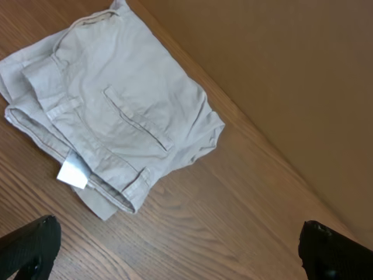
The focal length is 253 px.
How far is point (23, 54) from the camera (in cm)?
35.5
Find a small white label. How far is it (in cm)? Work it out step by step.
Pixel: (74, 172)
Edge pixels: (61, 165), (88, 177)
Span in the image = √((88 − 61)² + (177 − 165)²) = 30 px
True span ≈ 3.6 cm
Distance = focal length × true span / span in the image = 253 × 3.6 / 30 = 30.4 cm
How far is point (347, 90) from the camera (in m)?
0.398
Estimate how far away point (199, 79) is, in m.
0.528
